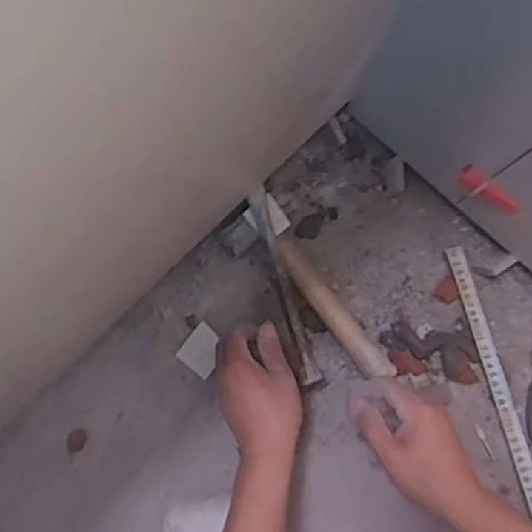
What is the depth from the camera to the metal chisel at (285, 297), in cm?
65.6
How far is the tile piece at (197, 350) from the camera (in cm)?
68.0
